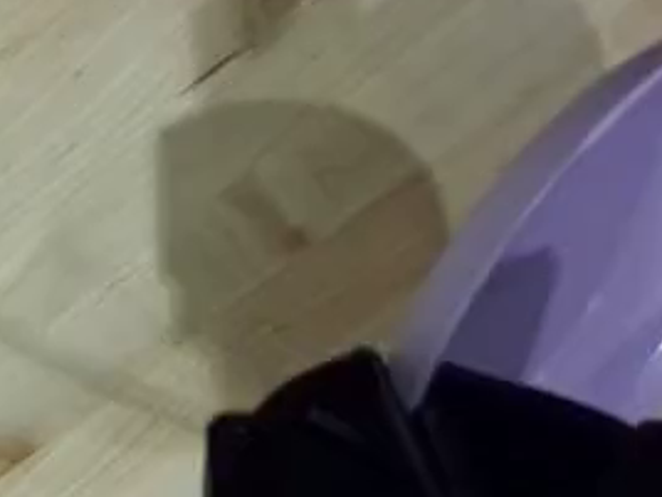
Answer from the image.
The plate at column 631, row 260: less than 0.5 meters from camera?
Yes

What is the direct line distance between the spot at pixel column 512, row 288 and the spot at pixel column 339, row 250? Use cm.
~21.2 centimeters

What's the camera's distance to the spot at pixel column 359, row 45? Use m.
~0.407 meters

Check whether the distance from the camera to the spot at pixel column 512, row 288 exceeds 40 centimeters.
No

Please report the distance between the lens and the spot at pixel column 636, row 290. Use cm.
~24.6 centimeters

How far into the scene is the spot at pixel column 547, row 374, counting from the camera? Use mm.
~239 millimeters

